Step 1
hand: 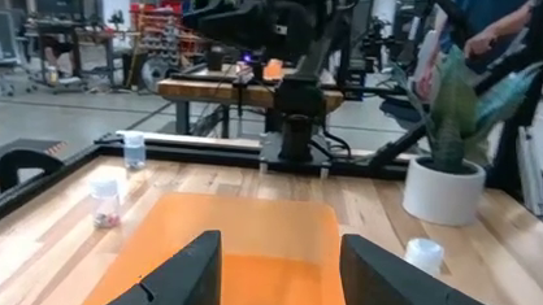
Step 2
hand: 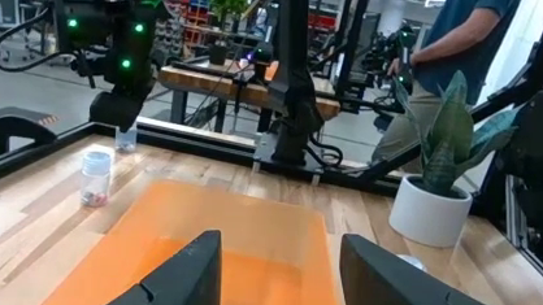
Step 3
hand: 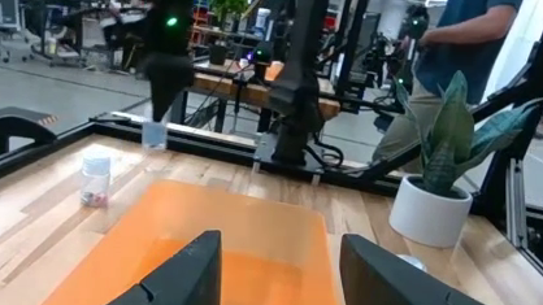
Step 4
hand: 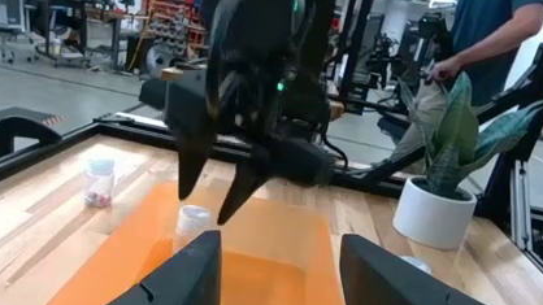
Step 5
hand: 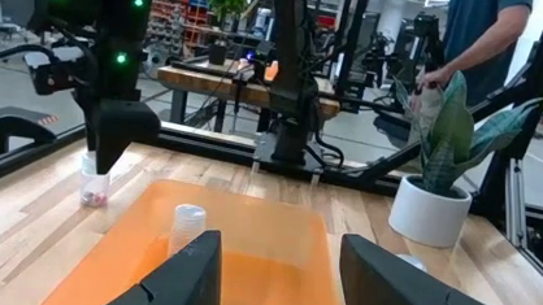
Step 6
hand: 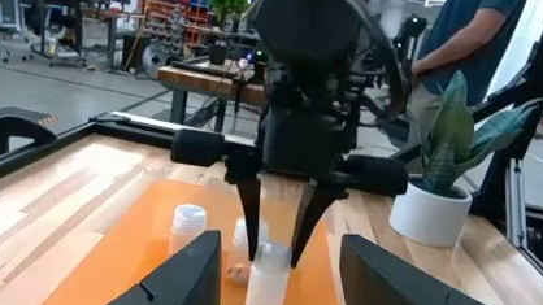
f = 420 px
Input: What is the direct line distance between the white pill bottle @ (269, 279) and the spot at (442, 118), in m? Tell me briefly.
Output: ~0.34 m
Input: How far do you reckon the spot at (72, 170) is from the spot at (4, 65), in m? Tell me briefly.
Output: The distance is about 4.75 m.
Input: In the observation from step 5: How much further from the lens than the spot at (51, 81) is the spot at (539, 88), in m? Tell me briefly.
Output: It's 0.26 m farther away.
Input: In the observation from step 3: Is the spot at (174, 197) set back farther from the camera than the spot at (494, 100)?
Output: no
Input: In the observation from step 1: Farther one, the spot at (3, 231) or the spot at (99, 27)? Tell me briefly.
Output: The spot at (99, 27) is the more distant one.
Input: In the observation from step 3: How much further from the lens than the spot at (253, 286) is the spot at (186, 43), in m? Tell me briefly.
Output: by 0.12 m
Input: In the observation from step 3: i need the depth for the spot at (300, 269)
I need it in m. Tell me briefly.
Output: Depth: 0.46 m.
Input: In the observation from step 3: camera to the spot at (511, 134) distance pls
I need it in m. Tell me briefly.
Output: The depth is 0.56 m.
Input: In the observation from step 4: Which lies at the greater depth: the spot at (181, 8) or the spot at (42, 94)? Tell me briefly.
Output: That would be the spot at (181, 8).
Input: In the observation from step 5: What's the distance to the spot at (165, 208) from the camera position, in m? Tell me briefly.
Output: The spot at (165, 208) sits about 0.46 m away.
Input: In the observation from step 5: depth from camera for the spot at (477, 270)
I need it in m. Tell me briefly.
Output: The depth is 0.55 m.
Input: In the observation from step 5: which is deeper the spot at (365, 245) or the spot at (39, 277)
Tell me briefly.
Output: My answer is the spot at (39, 277).
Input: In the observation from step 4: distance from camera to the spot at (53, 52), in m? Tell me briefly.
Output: About 4.77 m.
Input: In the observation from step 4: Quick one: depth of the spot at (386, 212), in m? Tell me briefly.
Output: I'd estimate 0.69 m.
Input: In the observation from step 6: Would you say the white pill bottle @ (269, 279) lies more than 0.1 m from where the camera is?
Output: yes
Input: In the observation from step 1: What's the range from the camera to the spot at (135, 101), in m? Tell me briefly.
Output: Roughly 4.69 m.
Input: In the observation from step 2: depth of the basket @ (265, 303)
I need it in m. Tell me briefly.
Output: The camera is 0.39 m from the basket @ (265, 303).
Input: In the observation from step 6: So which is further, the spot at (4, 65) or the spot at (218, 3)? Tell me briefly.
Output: The spot at (4, 65) is the more distant one.
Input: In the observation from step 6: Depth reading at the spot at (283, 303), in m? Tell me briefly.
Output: Somewhere near 0.40 m.
